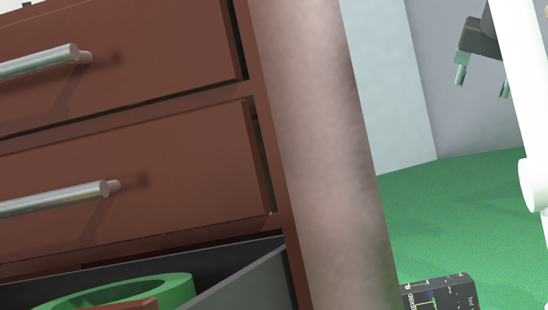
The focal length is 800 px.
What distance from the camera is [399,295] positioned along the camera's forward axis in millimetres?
718

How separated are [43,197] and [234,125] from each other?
12.4 cm

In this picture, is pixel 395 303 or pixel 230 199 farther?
pixel 395 303

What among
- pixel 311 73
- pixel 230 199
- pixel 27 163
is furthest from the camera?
pixel 311 73

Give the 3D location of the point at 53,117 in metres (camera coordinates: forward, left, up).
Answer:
(0.519, 0.143, 0.025)

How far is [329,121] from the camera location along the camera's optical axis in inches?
23.91

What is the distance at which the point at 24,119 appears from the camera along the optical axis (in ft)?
1.727

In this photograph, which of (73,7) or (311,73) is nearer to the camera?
(73,7)

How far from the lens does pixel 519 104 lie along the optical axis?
3.275 feet

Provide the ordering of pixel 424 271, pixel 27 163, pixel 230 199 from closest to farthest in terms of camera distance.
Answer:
pixel 230 199 → pixel 27 163 → pixel 424 271

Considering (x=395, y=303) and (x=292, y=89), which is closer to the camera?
(x=292, y=89)

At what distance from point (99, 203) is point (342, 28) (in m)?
0.304

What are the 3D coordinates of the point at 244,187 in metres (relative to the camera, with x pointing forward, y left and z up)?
(0.481, 0.018, -0.020)

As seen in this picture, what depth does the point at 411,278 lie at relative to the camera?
5.005 feet

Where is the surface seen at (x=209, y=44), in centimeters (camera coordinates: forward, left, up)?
(48.1, 3.9, 6.6)

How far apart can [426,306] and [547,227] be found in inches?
7.05

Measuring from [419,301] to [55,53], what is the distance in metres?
0.630

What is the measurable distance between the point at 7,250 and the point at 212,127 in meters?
0.173

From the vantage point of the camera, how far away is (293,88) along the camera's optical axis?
53.6 centimetres

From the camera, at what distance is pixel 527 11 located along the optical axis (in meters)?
1.003

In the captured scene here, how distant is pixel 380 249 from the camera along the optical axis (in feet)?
2.246

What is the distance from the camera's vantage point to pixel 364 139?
0.708 meters

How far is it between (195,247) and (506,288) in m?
0.683
